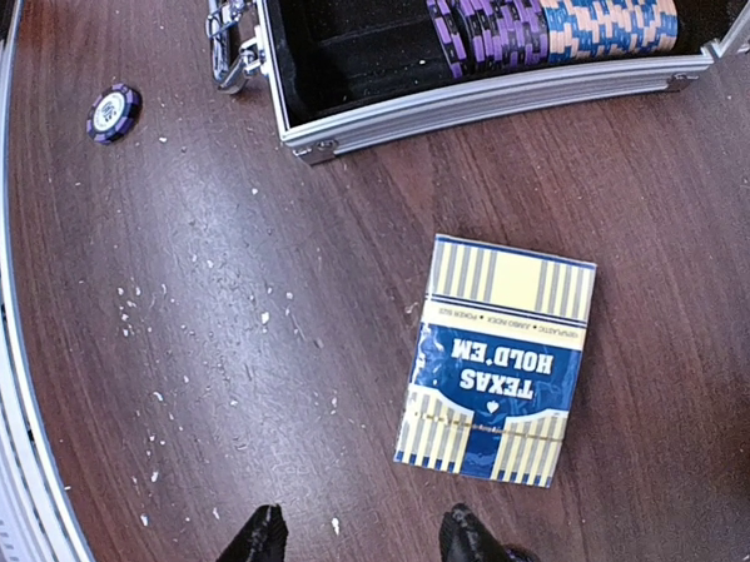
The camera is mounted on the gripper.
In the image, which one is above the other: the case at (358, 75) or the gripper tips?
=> the case at (358, 75)
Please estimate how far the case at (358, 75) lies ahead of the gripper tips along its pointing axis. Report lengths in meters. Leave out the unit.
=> 0.150
